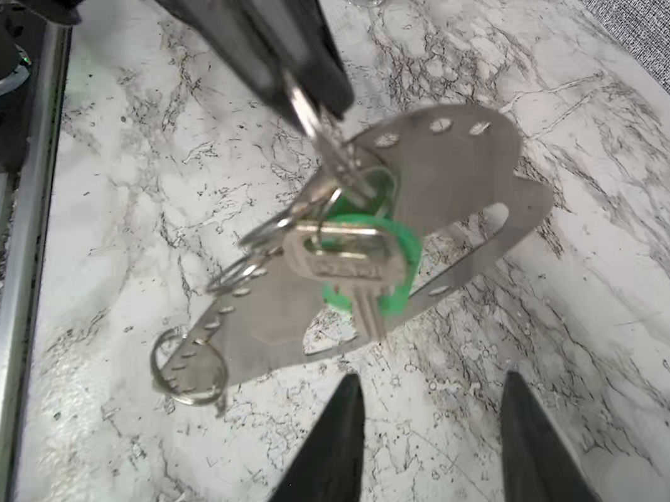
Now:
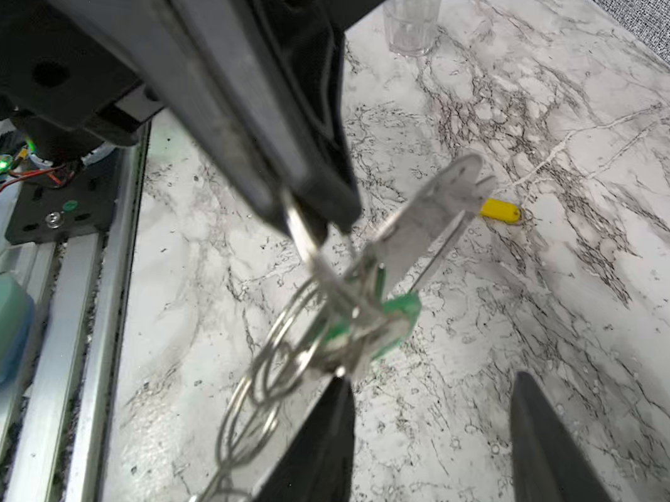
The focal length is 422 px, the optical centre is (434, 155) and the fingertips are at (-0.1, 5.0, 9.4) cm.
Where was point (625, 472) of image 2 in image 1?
[549, 402]
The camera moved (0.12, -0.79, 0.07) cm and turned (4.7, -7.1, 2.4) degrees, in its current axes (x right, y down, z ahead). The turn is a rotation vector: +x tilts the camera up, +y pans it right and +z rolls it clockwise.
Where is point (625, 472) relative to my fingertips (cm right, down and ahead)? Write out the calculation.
Match in image 1: (549, 402)
Lens distortion: small, but non-square pixels can throw off triangulation
Estimated depth ≈ 27.8 cm
Right of the camera ≈ 12.6 cm
Down from the camera ≈ 19.6 cm
From the fingertips = (right, down, depth) - fingertips = (12.6, 19.6, 27.8) - (-0.1, 5.0, 9.4) = (12.7, 14.6, 18.4) cm
Between the fingers? no
